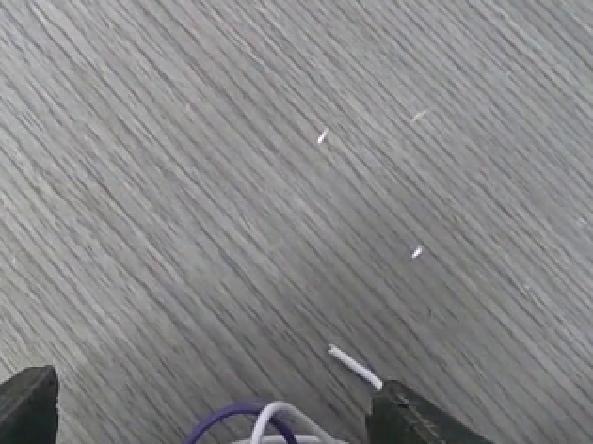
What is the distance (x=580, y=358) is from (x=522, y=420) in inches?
0.73

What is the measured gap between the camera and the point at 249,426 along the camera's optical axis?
0.528 feet

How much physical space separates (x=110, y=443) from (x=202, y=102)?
0.272ft

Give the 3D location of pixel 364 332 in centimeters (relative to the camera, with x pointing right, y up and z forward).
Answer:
(1.5, -2.5, 16.5)

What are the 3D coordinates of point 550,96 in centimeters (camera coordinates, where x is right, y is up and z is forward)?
(5.7, 2.8, 17.7)

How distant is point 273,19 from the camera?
18.3cm

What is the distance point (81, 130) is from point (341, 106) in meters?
0.062

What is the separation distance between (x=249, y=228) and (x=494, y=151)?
0.058 meters

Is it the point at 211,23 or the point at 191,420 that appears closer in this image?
the point at 191,420

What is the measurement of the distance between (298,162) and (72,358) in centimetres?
6.9

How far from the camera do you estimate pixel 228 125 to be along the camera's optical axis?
0.582 ft

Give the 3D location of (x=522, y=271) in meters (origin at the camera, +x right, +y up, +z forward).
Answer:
(0.050, -0.011, 0.168)

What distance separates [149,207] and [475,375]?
8.3 cm

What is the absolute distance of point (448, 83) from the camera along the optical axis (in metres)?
0.179

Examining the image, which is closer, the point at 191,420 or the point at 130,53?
the point at 191,420

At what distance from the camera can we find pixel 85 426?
16.1 cm

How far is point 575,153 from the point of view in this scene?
0.174 m

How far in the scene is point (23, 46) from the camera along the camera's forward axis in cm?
18.3

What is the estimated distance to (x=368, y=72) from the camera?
180 mm

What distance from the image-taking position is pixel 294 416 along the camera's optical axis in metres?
0.161
